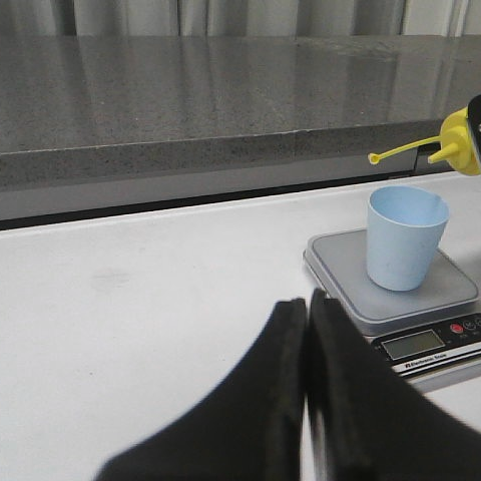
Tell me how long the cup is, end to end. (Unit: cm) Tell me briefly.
About 10.1 centimeters, I think.

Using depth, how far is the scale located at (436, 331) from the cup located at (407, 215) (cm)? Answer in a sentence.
It's about 11.5 centimeters.

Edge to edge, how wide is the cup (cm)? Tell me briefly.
Approximately 6.8 centimeters.

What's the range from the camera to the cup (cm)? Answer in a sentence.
I'd say 49.3 centimeters.

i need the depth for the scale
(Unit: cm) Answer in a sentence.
It's about 45.5 centimeters away.

